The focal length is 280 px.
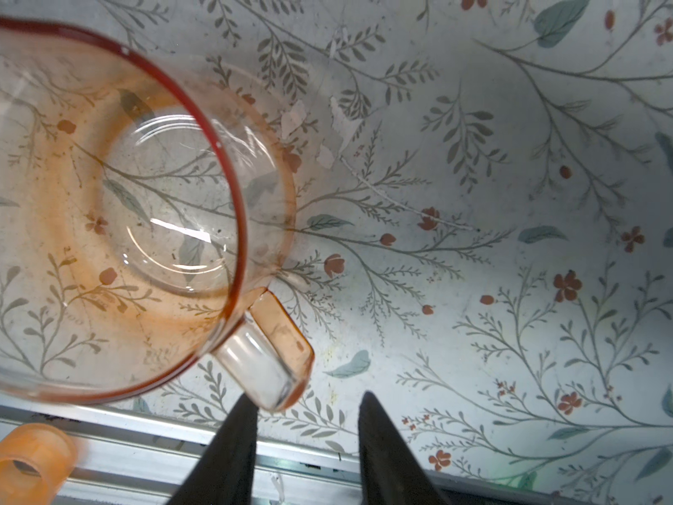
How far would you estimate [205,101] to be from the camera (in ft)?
0.41

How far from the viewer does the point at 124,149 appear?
12.5 centimetres

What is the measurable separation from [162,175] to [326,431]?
0.17 metres

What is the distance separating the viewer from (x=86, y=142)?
4.76 inches

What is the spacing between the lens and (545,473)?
216 millimetres

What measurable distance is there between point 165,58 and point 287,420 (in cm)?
19.1

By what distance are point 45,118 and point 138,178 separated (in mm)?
46

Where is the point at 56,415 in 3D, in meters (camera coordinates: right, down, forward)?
(-0.157, 0.086, 0.145)

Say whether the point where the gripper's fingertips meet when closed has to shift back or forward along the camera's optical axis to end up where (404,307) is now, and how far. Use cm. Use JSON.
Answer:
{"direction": "forward", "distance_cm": 7.4}

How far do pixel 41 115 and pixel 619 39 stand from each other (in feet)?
0.94

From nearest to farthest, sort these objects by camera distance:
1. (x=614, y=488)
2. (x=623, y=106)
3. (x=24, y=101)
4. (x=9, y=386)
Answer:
1. (x=24, y=101)
2. (x=9, y=386)
3. (x=623, y=106)
4. (x=614, y=488)

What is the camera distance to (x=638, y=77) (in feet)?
0.54

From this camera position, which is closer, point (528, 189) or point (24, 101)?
point (24, 101)

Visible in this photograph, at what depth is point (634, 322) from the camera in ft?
0.66

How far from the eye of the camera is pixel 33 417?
0.14 m

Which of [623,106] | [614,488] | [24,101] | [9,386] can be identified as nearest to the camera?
[24,101]

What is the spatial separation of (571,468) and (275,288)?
0.792ft

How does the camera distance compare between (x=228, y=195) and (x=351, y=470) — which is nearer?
(x=228, y=195)

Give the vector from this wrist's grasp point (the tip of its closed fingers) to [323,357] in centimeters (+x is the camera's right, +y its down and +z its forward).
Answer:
(0.2, 0.9, 7.2)

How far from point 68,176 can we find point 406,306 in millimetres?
185

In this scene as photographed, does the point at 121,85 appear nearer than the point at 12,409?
Yes

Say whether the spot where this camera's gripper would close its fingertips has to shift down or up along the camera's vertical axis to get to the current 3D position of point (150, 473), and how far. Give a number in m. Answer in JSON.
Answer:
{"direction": "down", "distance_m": 0.076}

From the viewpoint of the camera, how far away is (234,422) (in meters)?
0.08

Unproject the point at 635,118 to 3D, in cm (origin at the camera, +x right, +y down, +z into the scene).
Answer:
(16.2, -6.9, 17.0)

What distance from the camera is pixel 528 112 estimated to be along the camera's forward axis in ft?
0.52

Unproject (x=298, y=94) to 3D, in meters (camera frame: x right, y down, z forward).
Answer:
(-0.019, -0.072, 0.135)

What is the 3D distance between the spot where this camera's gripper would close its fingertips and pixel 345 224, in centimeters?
8.6
